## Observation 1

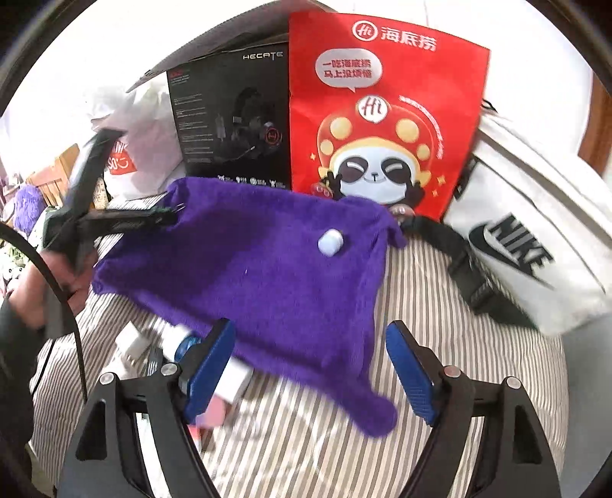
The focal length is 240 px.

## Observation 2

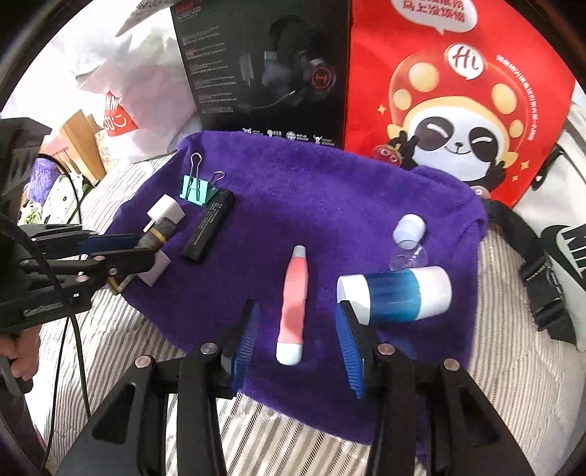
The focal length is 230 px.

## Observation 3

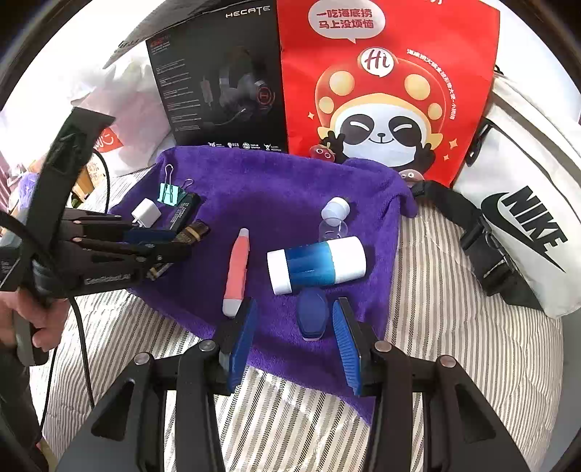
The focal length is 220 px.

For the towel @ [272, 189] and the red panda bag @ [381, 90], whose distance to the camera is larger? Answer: towel
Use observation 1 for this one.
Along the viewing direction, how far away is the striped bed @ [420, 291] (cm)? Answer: 24.9
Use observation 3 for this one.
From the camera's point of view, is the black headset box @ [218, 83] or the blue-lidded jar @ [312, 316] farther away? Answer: black headset box
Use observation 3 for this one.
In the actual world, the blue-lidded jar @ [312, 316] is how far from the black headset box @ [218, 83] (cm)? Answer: 29.7
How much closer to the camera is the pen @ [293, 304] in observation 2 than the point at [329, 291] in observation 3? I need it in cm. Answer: 3.6
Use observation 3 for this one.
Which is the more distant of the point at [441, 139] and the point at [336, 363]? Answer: point at [441, 139]
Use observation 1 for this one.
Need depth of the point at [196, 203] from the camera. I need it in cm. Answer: 33.7
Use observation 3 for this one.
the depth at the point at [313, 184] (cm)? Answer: 24.9
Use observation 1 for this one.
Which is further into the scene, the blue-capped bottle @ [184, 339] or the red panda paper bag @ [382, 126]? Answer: red panda paper bag
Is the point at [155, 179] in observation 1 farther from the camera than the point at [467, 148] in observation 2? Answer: Yes
